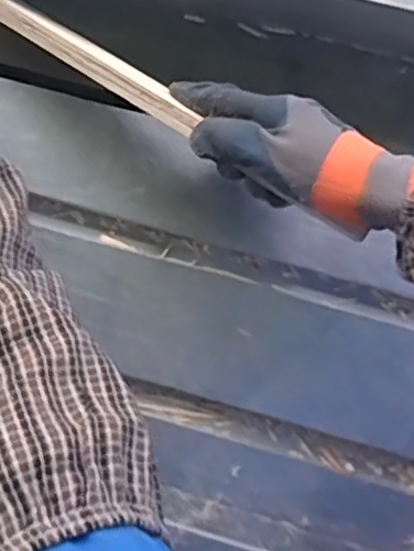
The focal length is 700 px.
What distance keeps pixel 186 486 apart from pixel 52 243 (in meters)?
0.19

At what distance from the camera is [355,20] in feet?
1.72

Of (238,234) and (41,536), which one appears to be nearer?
(41,536)

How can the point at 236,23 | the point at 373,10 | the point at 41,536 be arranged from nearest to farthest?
the point at 41,536 < the point at 373,10 < the point at 236,23

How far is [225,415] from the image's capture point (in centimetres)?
54.4

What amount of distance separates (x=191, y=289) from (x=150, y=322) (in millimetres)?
38

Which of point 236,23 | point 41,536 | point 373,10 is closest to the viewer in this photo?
point 41,536

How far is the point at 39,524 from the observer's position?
314 mm

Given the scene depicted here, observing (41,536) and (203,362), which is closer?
(41,536)

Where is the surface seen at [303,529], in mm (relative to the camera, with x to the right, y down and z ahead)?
(59, 162, 529)

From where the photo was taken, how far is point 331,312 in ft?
1.84

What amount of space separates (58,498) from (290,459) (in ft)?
0.81

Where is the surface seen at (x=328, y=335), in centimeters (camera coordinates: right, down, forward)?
(8.6, 4.0, 56.1)

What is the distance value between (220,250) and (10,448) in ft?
0.85

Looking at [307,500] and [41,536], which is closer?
[41,536]

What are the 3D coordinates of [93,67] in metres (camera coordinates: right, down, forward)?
(-0.080, -0.148, 0.486)

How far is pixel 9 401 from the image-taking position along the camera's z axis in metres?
0.35

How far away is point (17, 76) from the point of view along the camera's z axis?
0.53 m

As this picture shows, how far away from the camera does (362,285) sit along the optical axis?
553 mm

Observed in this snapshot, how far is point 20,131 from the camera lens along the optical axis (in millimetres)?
526

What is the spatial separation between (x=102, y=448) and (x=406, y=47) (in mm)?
392

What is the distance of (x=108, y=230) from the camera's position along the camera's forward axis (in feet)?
1.78

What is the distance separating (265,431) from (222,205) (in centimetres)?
16.2
